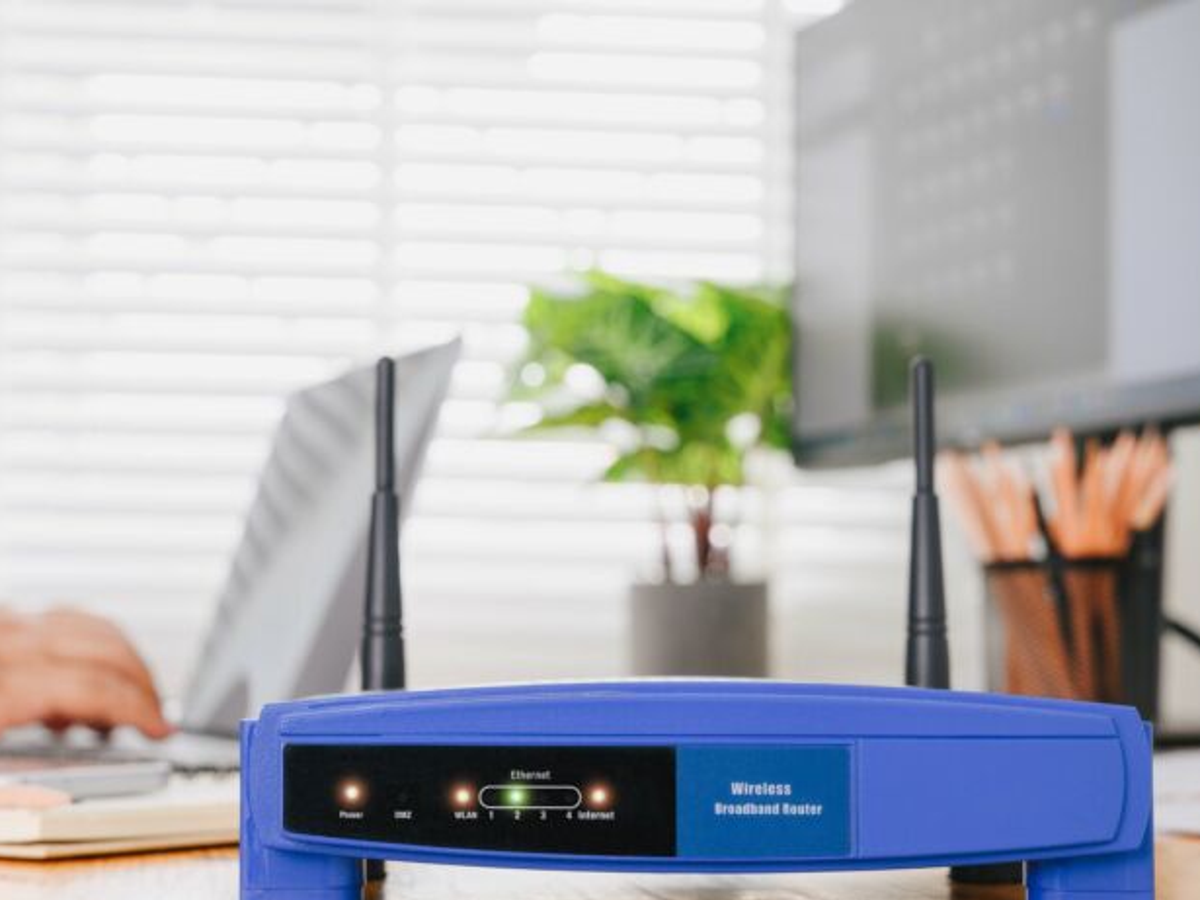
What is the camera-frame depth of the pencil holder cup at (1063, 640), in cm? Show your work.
Edge pixels: (984, 632), (1124, 632)
True size across the view ~ 8.9 cm
Apparent size = 1124 - 984 = 140 px
Focal length ~ 1670 px
Depth = focal length * true size / apparent size = 1670 * 8.9 / 140 = 106.2 cm
